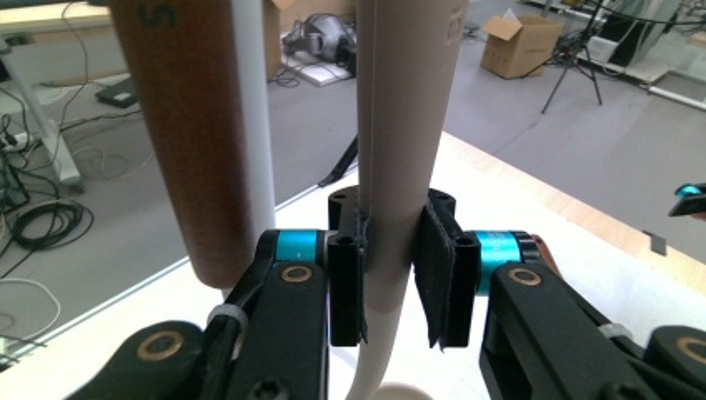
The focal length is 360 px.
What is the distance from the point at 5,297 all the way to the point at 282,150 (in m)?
1.099

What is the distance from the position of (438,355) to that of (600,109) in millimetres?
2699

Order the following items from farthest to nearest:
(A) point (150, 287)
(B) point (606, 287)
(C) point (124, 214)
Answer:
1. (C) point (124, 214)
2. (B) point (606, 287)
3. (A) point (150, 287)

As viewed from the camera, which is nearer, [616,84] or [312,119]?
[312,119]

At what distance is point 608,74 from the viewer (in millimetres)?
2953

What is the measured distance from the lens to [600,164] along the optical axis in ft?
6.337

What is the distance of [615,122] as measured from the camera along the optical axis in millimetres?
2318

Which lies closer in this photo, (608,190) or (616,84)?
(608,190)

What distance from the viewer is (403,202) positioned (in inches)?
3.57

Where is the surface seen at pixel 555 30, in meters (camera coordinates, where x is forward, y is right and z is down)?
(2.562, 1.443, -1.203)

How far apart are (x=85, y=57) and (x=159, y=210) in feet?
2.399

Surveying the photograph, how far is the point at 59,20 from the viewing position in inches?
41.51

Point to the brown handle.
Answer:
(195,142)

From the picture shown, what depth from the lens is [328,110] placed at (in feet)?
6.763

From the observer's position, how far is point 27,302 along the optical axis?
1067 mm

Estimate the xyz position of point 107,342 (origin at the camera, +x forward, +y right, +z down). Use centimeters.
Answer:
(37.9, -26.0, 15.1)

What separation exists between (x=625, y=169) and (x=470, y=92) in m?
1.014

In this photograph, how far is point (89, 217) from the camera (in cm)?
131.8
